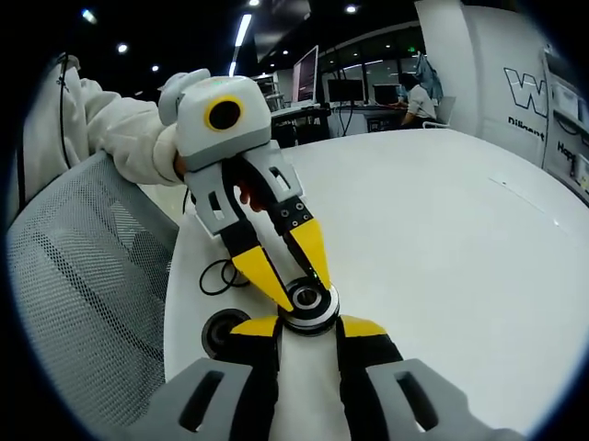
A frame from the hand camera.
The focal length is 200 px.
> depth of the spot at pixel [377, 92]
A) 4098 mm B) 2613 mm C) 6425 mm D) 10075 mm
B
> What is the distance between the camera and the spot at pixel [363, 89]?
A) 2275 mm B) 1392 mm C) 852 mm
A
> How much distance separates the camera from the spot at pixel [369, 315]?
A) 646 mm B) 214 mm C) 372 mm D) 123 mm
D
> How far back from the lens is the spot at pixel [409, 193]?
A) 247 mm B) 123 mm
A
